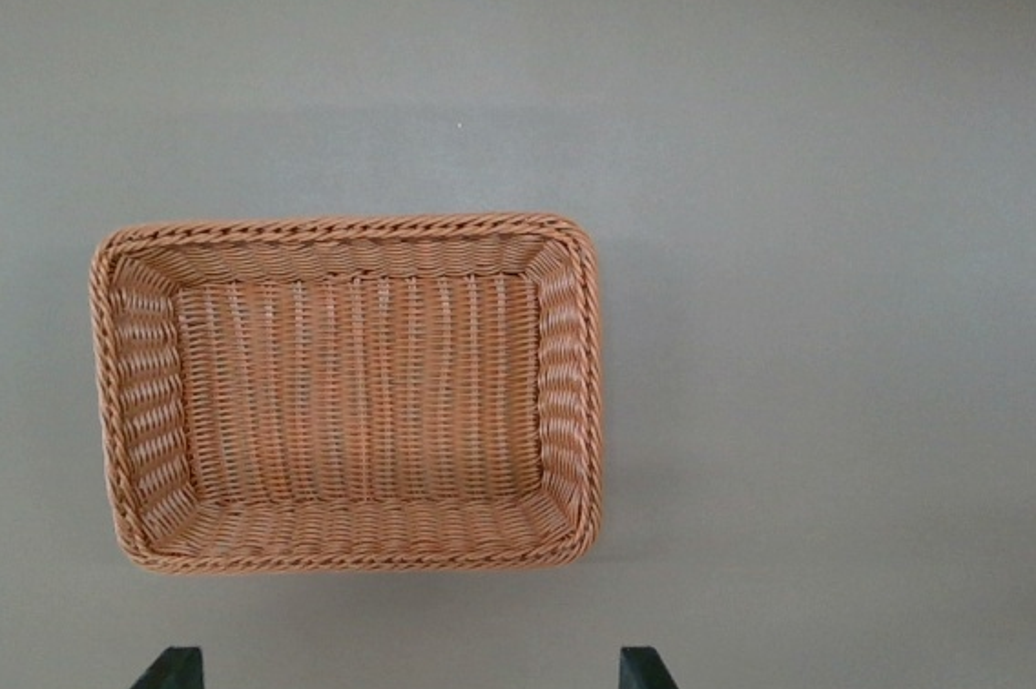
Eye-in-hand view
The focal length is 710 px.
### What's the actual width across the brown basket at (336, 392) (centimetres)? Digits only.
24.1

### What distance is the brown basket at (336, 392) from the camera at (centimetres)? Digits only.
54.7

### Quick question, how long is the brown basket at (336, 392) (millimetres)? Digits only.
341

